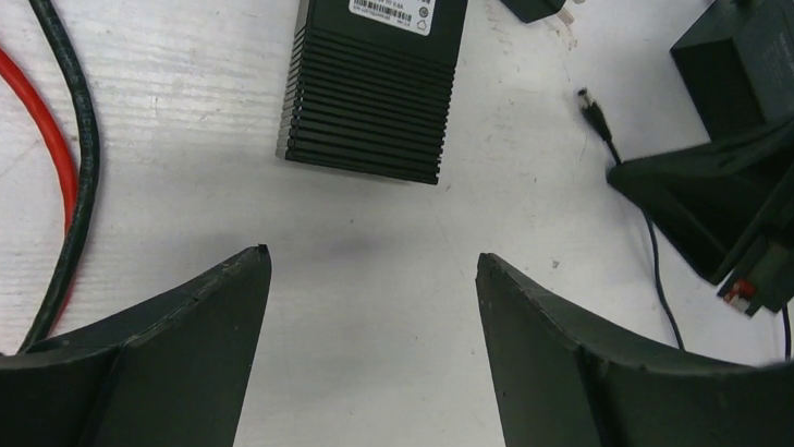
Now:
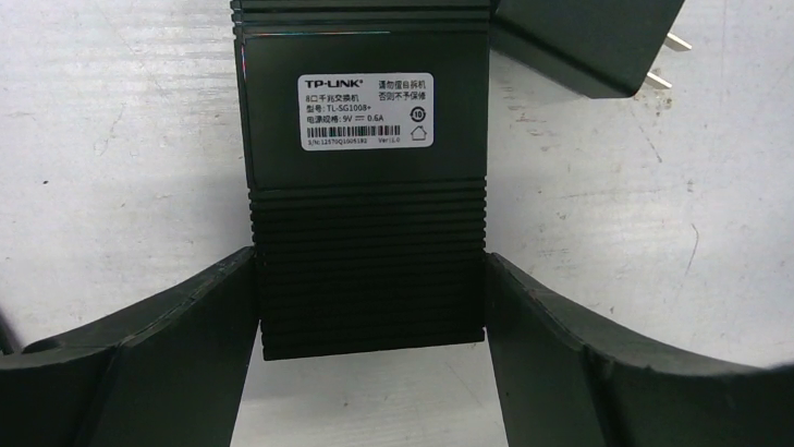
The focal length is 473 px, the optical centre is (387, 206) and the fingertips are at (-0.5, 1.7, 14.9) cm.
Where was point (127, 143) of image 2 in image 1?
out of view
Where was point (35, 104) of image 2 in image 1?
out of view
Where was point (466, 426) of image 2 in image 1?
[434, 256]
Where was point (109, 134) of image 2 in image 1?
out of view
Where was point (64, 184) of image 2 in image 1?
out of view
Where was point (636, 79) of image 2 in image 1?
[558, 2]
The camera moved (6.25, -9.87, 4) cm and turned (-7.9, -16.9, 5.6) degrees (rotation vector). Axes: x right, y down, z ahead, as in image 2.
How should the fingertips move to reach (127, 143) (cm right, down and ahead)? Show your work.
Same point in image 1: out of view, so can't triangulate
Depth by eye ≈ 14.4 cm
Right of the camera = (x - centre x) · depth / focal length = (127 - 387) · 14.4 / 473 = -7.9 cm
Down from the camera = (y - centre y) · depth / focal length = (143 - 206) · 14.4 / 473 = -1.9 cm
From the fingertips = (right, down, depth) - fingertips = (-7.9, -1.9, 14.4) - (-0.5, 1.7, 14.9) = (-7.4, -3.6, -0.5) cm
Would closing now pinch that exact spot? no
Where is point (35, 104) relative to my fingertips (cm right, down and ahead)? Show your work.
Same point in image 1: out of view, so can't triangulate
Depth by eye ≈ 13.8 cm
Right of the camera = (x - centre x) · depth / focal length = (35 - 387) · 13.8 / 473 = -10.3 cm
Down from the camera = (y - centre y) · depth / focal length = (104 - 206) · 13.8 / 473 = -3.0 cm
From the fingertips = (right, down, depth) - fingertips = (-10.3, -3.0, 13.8) - (-0.5, 1.7, 14.9) = (-9.8, -4.7, -1.1) cm
Would closing now pinch that exact spot? no
